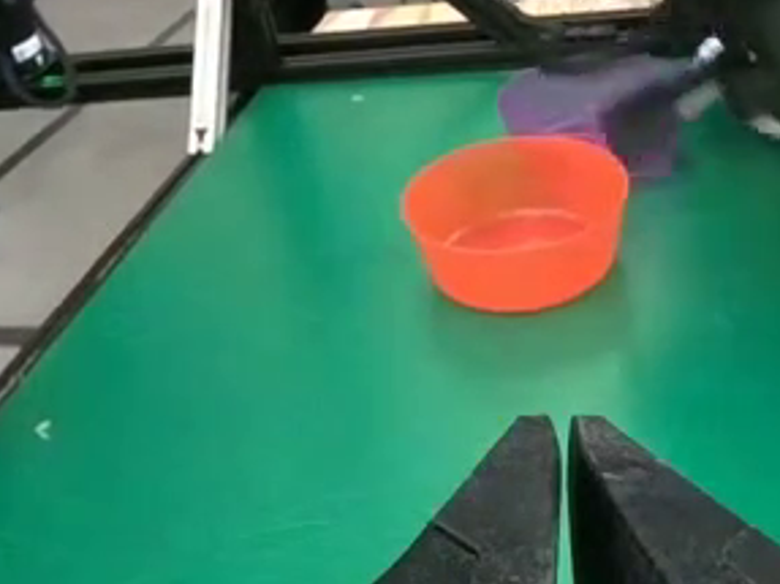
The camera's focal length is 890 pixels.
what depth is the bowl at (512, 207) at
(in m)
0.546 m
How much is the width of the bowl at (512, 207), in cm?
12.0 cm
